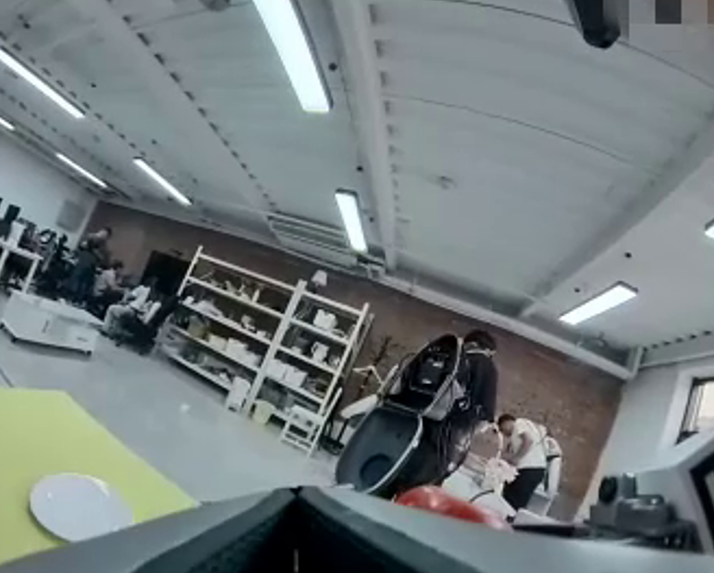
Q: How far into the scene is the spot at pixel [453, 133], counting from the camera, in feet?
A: Approximately 7.9 ft.
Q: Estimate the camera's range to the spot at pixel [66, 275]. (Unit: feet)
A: Approximately 12.5 ft.
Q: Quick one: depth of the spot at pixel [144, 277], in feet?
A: Approximately 14.8 ft.
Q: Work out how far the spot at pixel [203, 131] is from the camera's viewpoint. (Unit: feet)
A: Approximately 10.8 ft.
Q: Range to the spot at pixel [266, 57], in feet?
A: Approximately 7.2 ft.
